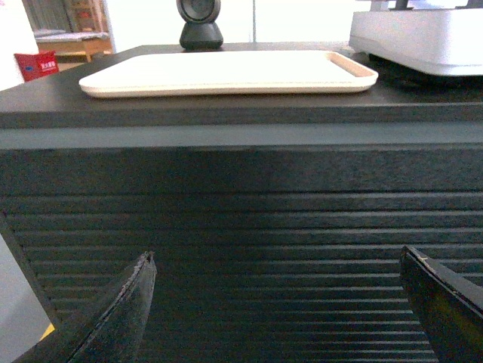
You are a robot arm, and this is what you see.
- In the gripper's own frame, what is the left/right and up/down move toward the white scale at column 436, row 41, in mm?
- Right: 163 millimeters and up: 46 millimeters
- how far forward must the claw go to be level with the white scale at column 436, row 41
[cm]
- Approx. 22.2 centimeters
